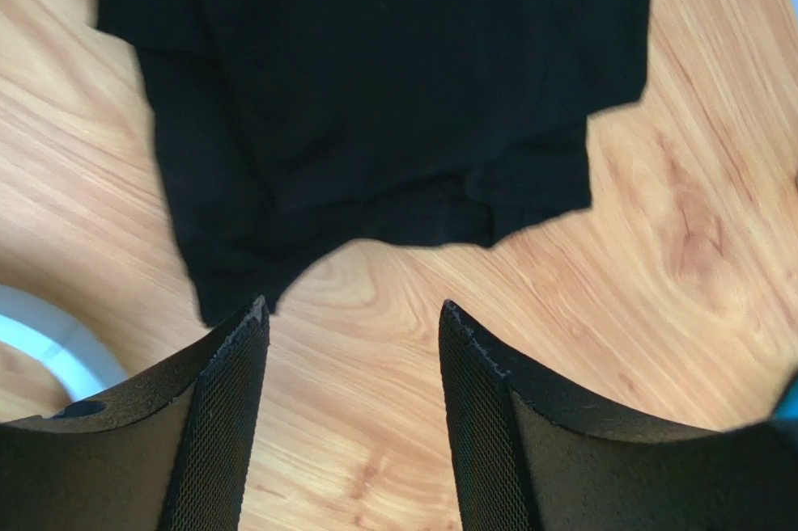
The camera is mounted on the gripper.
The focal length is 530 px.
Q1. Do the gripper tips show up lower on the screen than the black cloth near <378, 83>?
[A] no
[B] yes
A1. B

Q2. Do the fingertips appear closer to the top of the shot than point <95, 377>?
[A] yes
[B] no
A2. A

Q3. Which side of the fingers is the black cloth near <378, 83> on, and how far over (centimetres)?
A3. right: 1.0 cm

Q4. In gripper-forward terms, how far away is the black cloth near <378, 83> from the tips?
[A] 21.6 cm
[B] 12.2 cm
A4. B

